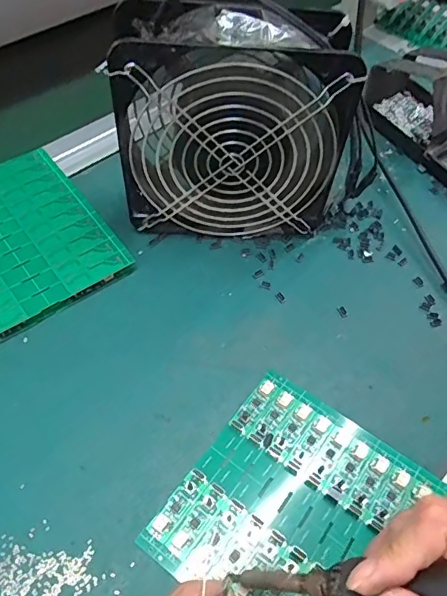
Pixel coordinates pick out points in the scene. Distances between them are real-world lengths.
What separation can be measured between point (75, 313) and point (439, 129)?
352 millimetres

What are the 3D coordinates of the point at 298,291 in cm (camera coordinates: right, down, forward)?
(5.7, -0.5, 36.2)

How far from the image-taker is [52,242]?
358 mm

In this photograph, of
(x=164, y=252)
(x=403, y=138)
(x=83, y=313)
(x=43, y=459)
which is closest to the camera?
(x=43, y=459)

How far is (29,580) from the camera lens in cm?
24.7

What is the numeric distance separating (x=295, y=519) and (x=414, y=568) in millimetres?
98

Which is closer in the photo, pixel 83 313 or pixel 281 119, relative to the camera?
pixel 281 119

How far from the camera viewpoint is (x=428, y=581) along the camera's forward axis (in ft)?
0.585

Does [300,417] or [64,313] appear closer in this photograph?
[300,417]

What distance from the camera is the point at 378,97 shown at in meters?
0.487

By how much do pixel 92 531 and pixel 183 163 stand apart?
0.236 metres

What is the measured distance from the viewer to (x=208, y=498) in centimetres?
27.2

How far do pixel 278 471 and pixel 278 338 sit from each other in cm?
9.3

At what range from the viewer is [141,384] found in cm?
31.4

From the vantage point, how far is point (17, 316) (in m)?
0.325

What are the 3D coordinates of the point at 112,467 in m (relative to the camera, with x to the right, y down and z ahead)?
(-0.066, 0.102, 0.283)

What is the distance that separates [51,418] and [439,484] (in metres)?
0.242

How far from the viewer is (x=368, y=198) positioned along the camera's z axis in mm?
421

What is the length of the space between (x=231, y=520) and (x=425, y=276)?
0.781 ft

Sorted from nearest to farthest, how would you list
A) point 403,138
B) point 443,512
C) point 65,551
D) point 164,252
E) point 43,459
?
point 443,512
point 65,551
point 43,459
point 164,252
point 403,138

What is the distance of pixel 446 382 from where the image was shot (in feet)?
1.067

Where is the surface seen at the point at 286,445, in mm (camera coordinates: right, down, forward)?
(40, 93, 293)

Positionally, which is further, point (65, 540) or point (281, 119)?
point (281, 119)
